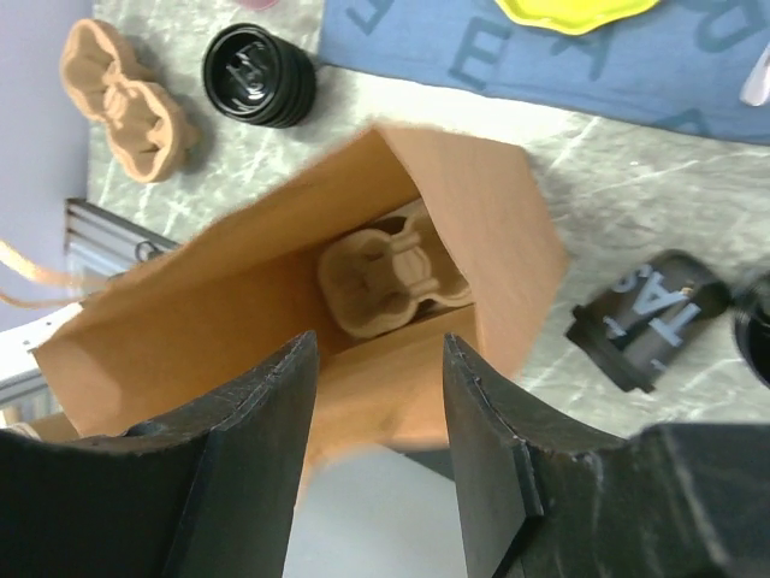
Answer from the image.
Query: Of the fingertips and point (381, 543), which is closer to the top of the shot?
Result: the fingertips
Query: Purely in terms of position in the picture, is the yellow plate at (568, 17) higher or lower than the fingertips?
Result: higher
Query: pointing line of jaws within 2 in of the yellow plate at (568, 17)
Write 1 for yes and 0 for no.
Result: 0
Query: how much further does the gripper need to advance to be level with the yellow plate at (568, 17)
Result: 34.1 cm
